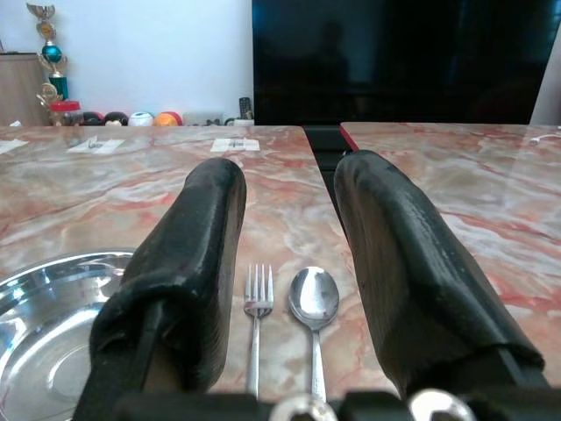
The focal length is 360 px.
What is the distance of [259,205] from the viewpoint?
1.571ft

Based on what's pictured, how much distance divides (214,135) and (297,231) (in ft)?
1.657

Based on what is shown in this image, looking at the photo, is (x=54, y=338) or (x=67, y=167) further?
(x=67, y=167)

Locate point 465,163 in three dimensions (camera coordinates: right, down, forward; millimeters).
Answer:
(335, -73, 626)

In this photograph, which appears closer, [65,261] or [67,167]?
[65,261]

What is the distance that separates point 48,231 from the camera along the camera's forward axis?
0.408m

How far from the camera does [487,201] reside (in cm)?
47.5

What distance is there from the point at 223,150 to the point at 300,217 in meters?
0.336

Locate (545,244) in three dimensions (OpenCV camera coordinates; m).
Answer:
(0.286, 0.043, 0.373)

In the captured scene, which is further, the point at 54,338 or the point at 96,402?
the point at 54,338

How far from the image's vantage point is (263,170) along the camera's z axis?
0.614 metres

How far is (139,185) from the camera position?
1.779ft

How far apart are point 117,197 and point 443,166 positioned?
0.529 meters

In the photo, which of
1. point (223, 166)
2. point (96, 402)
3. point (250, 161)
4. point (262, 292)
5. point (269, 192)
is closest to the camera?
point (96, 402)

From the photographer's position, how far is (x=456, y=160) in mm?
641

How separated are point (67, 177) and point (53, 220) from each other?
0.167 m

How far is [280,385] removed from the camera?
0.227 m

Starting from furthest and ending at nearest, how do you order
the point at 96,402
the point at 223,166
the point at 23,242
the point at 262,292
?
1. the point at 23,242
2. the point at 262,292
3. the point at 223,166
4. the point at 96,402

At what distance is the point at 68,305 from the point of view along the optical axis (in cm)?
26.2

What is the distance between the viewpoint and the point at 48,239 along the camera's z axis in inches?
15.49

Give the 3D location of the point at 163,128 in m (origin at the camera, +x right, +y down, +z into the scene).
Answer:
(-0.295, -0.196, 0.914)

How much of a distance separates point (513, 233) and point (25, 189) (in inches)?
25.80

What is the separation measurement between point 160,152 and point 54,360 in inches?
20.91
